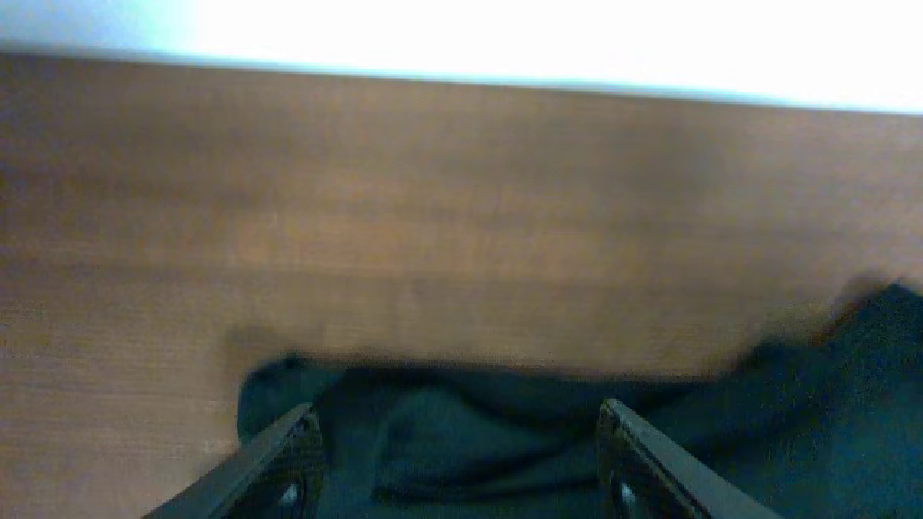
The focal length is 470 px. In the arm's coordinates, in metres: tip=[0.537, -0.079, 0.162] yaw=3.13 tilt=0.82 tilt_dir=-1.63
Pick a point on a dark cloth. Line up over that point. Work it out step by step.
Dark cloth: pixel (456, 444)
Where the gripper would land: (440, 432)
Error right in the picture ≈ 0.008 m
Error up in the picture ≈ -0.006 m
Picture right, in the arm's axes = (cos(yaw), sin(yaw)) = (cos(3.13), sin(3.13)) = (-1.000, 0.012)
Picture up, in the arm's axes = (-sin(yaw), cos(yaw)) = (-0.012, -1.000)
Move = error right * picture right + error up * picture up = 0.008 * (-1.000, 0.012) + (-0.006) * (-0.012, -1.000) = (-0.008, 0.006) m
Target = tip + move = (0.537, -0.079) + (-0.008, 0.006) = (0.529, -0.073) m
Length of the move = sqrt((-0.008)^2 + 0.006^2) = 0.010 m
Lined up before the move (within 0.02 m)? 0.010 < 0.02, so yes
